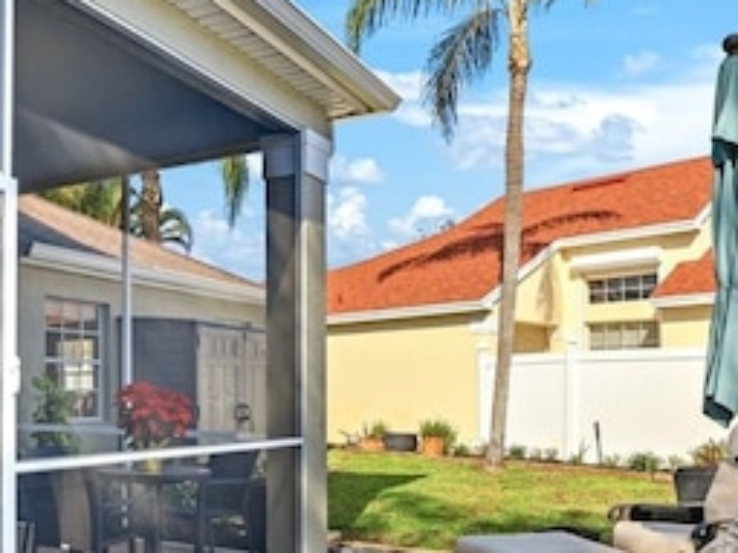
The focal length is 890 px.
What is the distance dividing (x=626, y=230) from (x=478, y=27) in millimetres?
5680

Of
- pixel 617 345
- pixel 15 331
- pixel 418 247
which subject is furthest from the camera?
pixel 418 247

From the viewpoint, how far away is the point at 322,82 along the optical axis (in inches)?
264

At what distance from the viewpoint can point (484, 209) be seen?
928 inches

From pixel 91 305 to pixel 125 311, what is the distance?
0.32m

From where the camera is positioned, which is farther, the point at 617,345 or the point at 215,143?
the point at 617,345

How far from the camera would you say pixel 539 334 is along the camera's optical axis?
774 inches

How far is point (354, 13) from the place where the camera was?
15.0 metres

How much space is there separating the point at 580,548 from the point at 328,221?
331 cm

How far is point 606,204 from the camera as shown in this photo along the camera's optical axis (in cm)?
2048

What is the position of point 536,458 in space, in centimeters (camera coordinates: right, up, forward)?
(287, -322, 1571)

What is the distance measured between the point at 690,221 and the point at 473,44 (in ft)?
19.1

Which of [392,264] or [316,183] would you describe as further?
[392,264]

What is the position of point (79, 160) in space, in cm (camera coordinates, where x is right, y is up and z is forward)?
(-205, 80, 627)

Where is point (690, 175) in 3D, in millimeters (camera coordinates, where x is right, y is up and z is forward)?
(6663, 2006, 20216)

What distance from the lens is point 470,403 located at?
1791 centimetres

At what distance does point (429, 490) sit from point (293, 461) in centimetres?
535

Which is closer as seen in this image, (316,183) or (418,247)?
(316,183)

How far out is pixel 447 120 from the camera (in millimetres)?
15591

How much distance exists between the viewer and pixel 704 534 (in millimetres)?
5349

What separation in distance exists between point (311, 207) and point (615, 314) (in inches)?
519

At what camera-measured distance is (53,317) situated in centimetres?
475

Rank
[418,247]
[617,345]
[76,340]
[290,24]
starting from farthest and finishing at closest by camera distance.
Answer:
1. [418,247]
2. [617,345]
3. [290,24]
4. [76,340]
